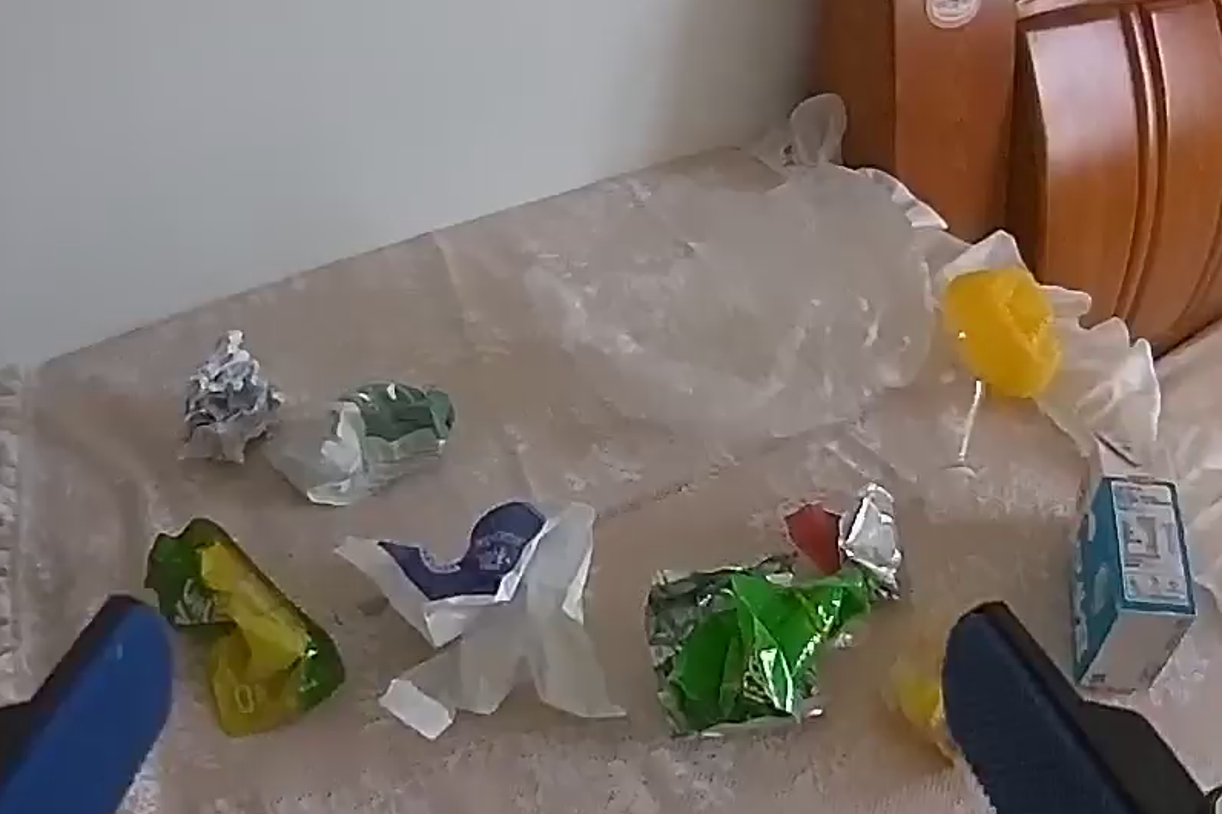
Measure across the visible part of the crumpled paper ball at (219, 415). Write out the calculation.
True span ≈ 6.5 cm
Edge pixels: (187, 455), (260, 367)
Span in pixels = √((260 − 187)² + (455 − 367)²) = 114 px
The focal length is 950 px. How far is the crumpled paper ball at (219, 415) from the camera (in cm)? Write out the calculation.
Depth = focal length × true span ÷ span in pixels = 950 × 6.5 ÷ 114 = 54.2 cm
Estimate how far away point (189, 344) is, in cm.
60.1
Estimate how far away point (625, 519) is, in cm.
46.6
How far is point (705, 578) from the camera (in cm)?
39.1
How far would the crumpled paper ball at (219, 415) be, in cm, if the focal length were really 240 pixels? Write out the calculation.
Depth = focal length × true span ÷ span in pixels = 240 × 6.5 ÷ 114 = 13.7 cm
